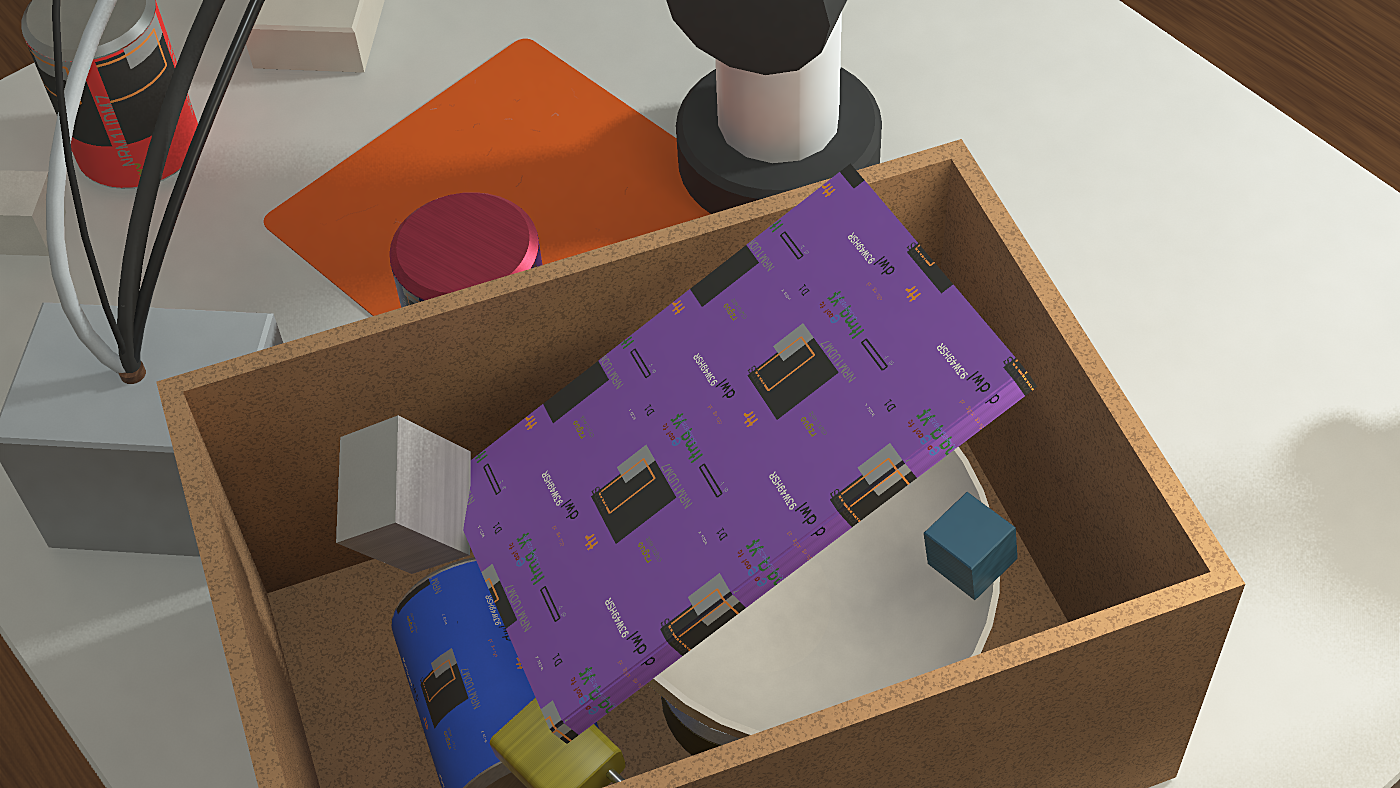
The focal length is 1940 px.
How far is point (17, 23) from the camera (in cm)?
238.5
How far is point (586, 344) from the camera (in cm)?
90.3
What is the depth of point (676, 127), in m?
1.107
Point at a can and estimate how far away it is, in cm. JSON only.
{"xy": [113, 86], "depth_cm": 107.2}
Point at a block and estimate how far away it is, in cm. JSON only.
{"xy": [971, 545], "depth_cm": 82.7}
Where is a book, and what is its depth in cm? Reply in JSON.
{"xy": [727, 447], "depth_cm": 77.0}
